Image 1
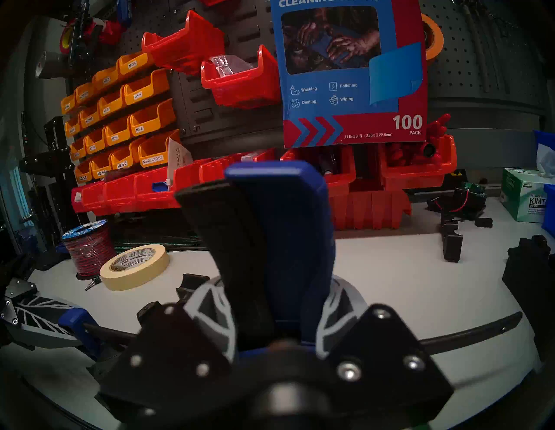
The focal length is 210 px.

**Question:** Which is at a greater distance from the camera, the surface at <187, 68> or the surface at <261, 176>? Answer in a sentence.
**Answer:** The surface at <187, 68>, it's more distant.

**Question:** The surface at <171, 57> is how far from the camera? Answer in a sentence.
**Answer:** The camera is 32.7 cm from the surface at <171, 57>.

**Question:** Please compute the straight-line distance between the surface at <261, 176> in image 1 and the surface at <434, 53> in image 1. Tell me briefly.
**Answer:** Just about 45.8 cm.

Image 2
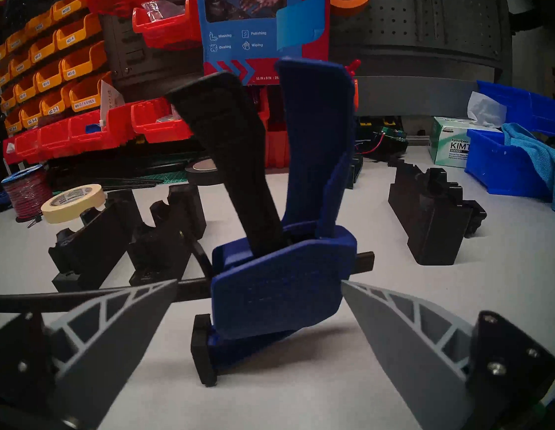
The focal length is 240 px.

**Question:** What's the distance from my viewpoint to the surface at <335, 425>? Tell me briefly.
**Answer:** 11.2 cm or so.

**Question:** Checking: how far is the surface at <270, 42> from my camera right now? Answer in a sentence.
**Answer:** I'd estimate 31.2 cm.

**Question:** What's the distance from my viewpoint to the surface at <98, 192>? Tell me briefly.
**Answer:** 39.0 cm or so.

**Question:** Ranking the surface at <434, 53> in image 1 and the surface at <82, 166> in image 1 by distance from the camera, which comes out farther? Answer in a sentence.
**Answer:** The surface at <82, 166> in image 1, it's more distant.

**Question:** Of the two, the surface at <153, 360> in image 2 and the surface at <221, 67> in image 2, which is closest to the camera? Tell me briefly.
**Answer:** The surface at <153, 360> in image 2, I think.

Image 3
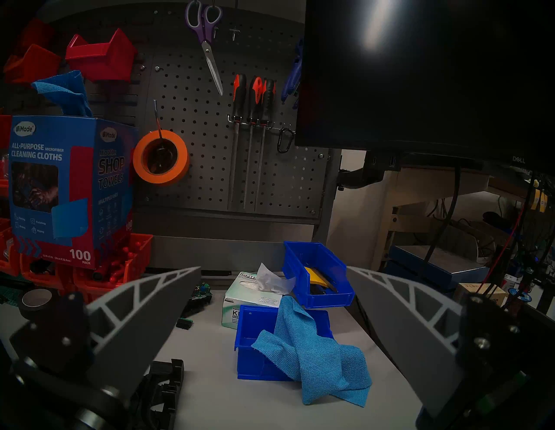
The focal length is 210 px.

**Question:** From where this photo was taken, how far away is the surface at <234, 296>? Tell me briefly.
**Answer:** Around 42.5 cm.

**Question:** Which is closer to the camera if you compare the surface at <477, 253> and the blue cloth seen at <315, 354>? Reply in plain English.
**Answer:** The blue cloth seen at <315, 354>, by the look of it.

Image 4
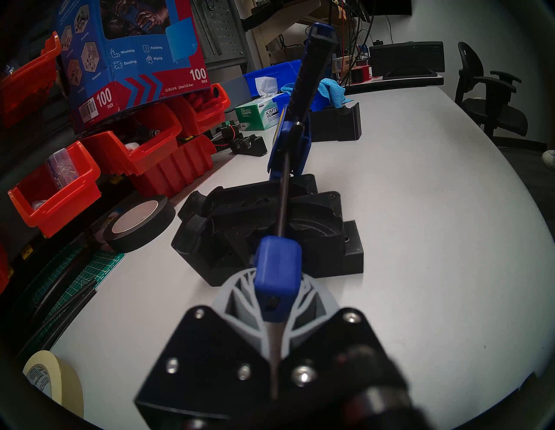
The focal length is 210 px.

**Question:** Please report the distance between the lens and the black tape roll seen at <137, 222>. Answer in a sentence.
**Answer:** I'd estimate 28.0 cm.

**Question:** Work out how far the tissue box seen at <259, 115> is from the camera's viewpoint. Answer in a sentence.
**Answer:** It's roughly 58.0 cm from the lens.

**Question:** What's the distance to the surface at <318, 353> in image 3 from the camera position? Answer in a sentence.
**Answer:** It's 29.4 cm away.

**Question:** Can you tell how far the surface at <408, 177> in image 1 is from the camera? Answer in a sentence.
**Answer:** I'd say 27.4 cm.

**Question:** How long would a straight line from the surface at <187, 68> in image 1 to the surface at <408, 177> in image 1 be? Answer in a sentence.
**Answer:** They're about 44.9 cm apart.

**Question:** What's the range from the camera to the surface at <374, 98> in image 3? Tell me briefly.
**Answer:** 25.3 cm.

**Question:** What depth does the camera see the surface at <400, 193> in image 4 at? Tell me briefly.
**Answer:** 21.6 cm.

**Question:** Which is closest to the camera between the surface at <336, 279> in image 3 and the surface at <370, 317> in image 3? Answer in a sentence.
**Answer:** That would be the surface at <370, 317> in image 3.

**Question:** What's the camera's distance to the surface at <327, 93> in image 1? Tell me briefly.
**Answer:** Around 24.0 cm.

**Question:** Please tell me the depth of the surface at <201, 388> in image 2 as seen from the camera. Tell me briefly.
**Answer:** 13.2 cm.

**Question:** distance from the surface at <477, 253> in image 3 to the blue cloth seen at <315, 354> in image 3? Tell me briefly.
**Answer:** Straight line: 66.0 cm.

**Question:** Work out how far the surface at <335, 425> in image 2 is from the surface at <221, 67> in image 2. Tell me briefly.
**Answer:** Estimated: 40.5 cm.

